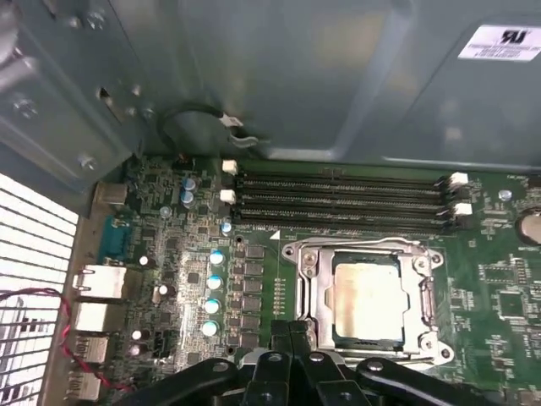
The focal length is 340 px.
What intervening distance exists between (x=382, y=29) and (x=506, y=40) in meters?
0.048

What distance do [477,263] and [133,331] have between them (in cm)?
21.7

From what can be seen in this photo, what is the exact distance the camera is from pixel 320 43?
0.135 m

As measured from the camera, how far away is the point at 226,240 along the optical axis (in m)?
0.214

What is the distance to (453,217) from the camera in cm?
20.8

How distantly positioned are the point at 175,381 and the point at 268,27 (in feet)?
0.420

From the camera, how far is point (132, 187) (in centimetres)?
22.1

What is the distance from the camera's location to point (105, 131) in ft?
0.508

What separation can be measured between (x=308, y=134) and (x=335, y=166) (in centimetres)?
3.5

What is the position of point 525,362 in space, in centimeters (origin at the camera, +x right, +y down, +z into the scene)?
(15.2, 9.2, 19.6)

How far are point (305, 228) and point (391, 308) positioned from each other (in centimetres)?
7.0

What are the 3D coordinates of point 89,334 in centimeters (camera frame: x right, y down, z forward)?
(-9.8, 7.0, 18.1)

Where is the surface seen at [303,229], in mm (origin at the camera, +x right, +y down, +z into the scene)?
(22, 15, 218)

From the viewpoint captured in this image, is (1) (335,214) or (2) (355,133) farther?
(1) (335,214)

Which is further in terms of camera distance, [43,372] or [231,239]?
[231,239]

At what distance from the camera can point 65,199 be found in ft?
0.547

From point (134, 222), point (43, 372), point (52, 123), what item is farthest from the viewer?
point (134, 222)

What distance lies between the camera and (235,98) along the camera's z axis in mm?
175

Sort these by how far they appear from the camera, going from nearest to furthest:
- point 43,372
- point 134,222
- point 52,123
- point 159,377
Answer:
point 52,123 → point 43,372 → point 159,377 → point 134,222

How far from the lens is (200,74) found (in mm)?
158

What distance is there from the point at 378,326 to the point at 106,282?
153 mm

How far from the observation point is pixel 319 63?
0.147m
